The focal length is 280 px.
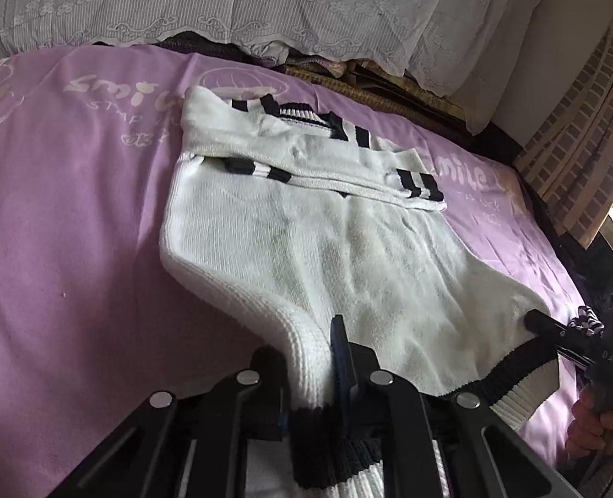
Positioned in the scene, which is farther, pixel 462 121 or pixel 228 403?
pixel 462 121

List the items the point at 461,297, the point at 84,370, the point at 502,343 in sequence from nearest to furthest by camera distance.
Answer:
the point at 84,370
the point at 502,343
the point at 461,297

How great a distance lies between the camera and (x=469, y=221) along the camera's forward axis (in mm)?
402

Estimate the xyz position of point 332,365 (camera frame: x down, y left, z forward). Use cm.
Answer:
(4.2, -0.9, 9.5)

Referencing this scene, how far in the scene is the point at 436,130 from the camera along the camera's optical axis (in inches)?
31.03

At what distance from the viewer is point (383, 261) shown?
234mm

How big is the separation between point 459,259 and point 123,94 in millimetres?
486

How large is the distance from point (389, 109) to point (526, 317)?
0.70 metres

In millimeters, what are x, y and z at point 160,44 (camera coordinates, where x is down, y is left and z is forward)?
(-485, 349, 468)

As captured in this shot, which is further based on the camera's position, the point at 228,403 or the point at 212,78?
the point at 212,78

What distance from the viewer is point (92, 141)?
0.20m

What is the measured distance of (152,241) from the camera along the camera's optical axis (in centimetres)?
17.1

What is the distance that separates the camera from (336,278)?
8.20 inches

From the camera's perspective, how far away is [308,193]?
0.900 feet

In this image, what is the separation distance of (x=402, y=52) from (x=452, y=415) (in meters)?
0.76

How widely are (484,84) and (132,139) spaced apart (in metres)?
1.01

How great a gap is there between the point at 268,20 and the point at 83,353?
69.9cm

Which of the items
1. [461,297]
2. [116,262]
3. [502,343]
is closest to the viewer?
[116,262]

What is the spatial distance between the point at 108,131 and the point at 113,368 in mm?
244

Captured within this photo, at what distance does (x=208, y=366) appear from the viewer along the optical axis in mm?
132

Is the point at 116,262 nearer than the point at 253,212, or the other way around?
the point at 116,262

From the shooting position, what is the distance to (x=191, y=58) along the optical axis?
1.375 ft

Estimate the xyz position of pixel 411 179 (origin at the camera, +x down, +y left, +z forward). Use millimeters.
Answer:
(-102, -152, 382)
